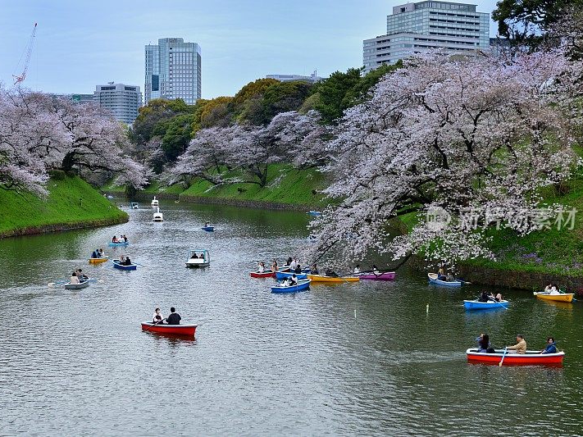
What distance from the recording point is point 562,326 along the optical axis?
32236 millimetres

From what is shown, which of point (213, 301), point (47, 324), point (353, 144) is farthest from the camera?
point (353, 144)

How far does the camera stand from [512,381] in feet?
82.1

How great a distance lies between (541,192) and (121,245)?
3764cm

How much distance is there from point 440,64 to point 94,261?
31.2m

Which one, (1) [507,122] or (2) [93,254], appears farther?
(2) [93,254]

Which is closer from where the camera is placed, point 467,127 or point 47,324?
point 47,324

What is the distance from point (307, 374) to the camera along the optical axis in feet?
83.0

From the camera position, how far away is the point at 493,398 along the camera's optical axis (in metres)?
23.1

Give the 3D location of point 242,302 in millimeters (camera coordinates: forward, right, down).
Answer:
(38112, -2913, 4951)

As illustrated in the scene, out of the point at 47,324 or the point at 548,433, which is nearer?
the point at 548,433

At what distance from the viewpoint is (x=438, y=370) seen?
25.8 m

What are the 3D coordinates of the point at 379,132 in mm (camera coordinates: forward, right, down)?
(49247, 6683, -6560)

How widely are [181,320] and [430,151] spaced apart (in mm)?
19904

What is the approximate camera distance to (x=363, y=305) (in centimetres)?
3726

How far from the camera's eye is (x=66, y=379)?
960 inches

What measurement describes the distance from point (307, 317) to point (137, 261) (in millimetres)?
22889

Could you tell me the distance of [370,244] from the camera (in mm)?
41092

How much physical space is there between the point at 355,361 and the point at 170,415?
869cm

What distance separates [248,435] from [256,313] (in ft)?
50.8

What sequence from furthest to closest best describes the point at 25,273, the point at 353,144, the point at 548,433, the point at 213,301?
the point at 353,144
the point at 25,273
the point at 213,301
the point at 548,433

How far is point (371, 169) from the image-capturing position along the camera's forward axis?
41.8 m

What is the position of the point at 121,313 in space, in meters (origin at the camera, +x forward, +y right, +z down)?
(34.85, -9.21, 5.16)
